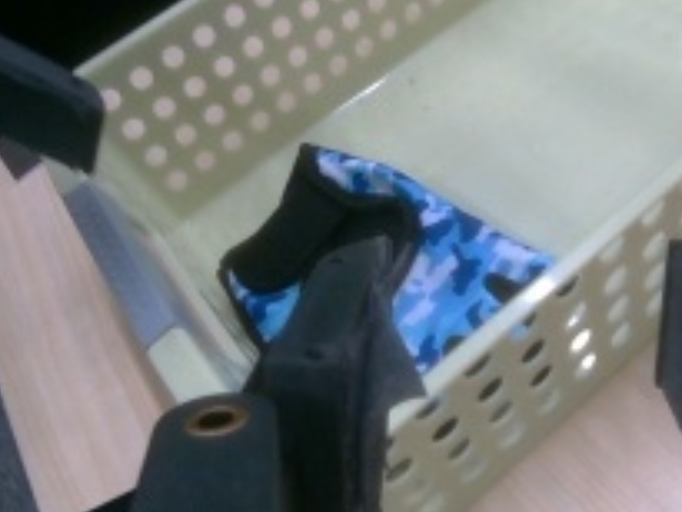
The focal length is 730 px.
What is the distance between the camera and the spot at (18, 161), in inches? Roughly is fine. Approximately 17 in.
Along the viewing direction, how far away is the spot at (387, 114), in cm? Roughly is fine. 34 cm.
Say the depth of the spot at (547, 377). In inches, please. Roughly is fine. Roughly 8 in from the viewpoint.
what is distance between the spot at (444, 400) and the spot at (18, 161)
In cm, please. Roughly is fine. That's roughly 33 cm.
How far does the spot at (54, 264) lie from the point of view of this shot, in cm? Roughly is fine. Its depth is about 37 cm.
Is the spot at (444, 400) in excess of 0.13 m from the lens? yes
